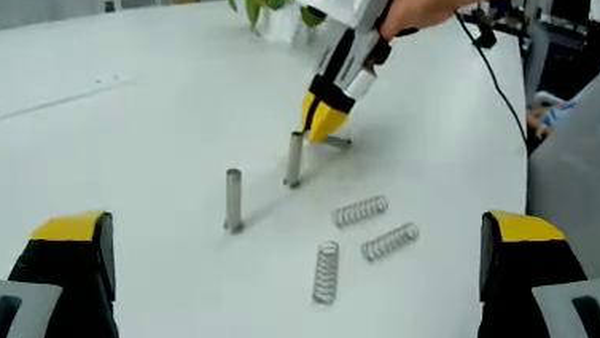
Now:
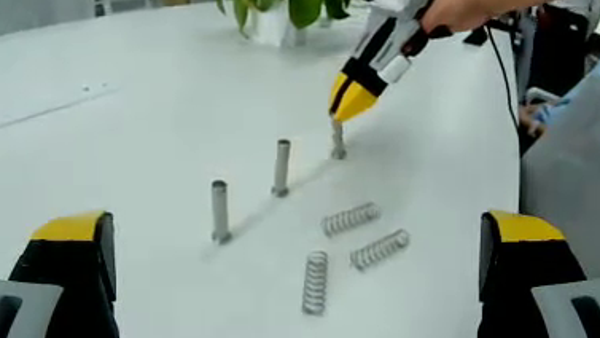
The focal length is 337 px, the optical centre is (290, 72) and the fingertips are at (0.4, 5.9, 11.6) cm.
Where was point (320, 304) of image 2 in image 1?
[330, 293]
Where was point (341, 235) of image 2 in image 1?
[352, 226]
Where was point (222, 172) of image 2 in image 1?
[236, 162]
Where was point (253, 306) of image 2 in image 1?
[264, 296]
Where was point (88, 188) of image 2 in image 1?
[95, 180]
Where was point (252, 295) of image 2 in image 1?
[263, 284]
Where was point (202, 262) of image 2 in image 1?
[214, 251]
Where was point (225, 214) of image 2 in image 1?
[238, 203]
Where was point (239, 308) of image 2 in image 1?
[250, 297]
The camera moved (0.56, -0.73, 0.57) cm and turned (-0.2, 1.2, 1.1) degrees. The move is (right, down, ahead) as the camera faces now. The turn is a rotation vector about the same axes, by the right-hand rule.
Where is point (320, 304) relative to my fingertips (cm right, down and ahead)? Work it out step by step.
Match in image 1: (330, 293)
Lens distortion: too large to triangulate
Estimated depth: about 19.7 cm
Right of the camera: about 2.1 cm
Down from the camera: about 16.3 cm
Offset = (right, down, depth) - fingertips = (2.1, 16.3, 19.7) - (0.4, 5.9, 11.6) = (1.7, 10.4, 8.1) cm
Between the fingers? no
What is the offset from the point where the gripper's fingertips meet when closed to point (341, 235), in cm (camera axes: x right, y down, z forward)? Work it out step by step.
Match in image 1: (352, 226)
Lens distortion: too large to triangulate
Estimated depth: about 26.8 cm
Right of the camera: about 4.4 cm
Down from the camera: about 14.2 cm
Offset = (right, down, depth) - fingertips = (4.4, 14.2, 26.8) - (0.4, 5.9, 11.6) = (4.0, 8.3, 15.2) cm
Between the fingers? no
